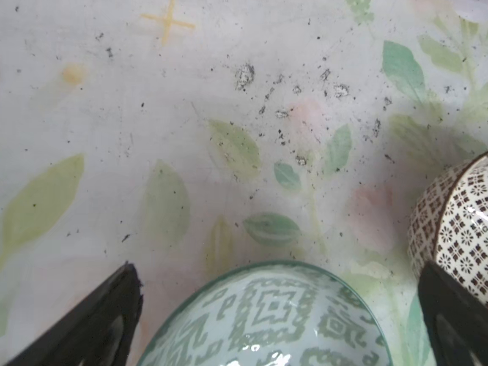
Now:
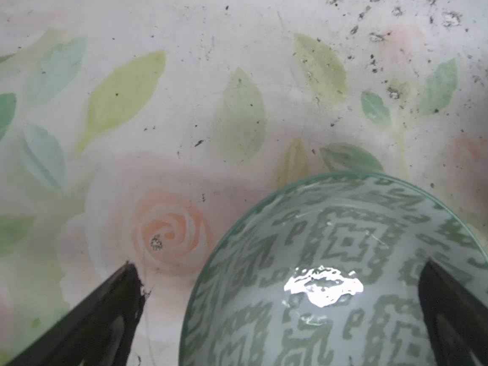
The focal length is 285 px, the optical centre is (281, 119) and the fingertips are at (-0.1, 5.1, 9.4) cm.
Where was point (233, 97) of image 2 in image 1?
[156, 188]
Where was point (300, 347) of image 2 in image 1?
out of view
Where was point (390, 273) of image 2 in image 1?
[311, 328]
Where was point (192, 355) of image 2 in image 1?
out of view
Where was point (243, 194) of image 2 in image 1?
[175, 277]
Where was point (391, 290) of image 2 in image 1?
[313, 343]
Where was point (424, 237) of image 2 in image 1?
[331, 298]
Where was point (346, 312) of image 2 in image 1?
out of view
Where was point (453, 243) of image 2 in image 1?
[349, 304]
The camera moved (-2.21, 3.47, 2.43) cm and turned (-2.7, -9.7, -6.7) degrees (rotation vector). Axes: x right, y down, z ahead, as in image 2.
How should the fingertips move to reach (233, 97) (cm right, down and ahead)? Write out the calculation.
Match in image 1: (156, 188)
Lens distortion: small, but non-square pixels can throw off triangulation
Depth ≈ 15.9 cm
Right of the camera = (x - centre x) · depth / focal length = (233 - 281) · 15.9 / 285 = -2.7 cm
Down from the camera = (y - centre y) · depth / focal length = (97 - 119) · 15.9 / 285 = -1.2 cm
Offset = (right, down, depth) - fingertips = (-2.7, -1.2, 15.9) - (-0.1, 5.1, 9.4) = (-2.6, -6.3, 6.5) cm
Would closing now pinch that exact spot? no
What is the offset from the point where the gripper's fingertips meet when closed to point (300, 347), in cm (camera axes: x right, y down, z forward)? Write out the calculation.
Match in image 1: out of view, so can't triangulate
Depth ≈ 13.5 cm
Right of the camera ≈ 0.9 cm
Down from the camera ≈ 10.1 cm
Offset = (right, down, depth) - fingertips = (0.9, 10.1, 13.5) - (-0.1, 5.1, 9.4) = (1.0, 5.0, 4.1) cm
Would closing now pinch that exact spot? no
